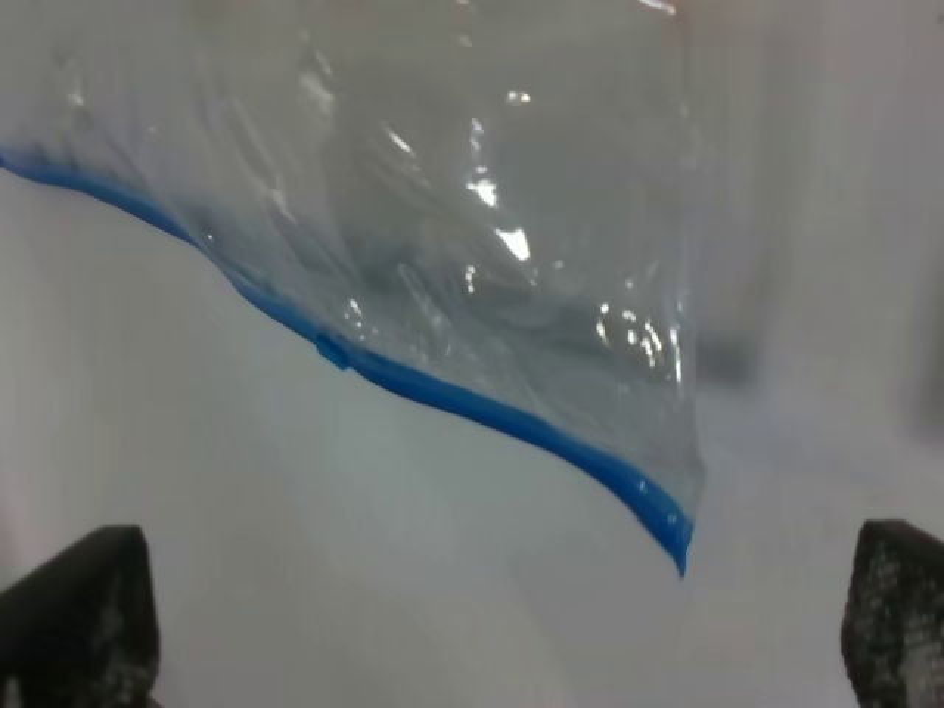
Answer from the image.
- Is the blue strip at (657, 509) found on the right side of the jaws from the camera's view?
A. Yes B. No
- A. Yes
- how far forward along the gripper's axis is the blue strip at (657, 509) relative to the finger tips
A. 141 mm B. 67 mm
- B. 67 mm
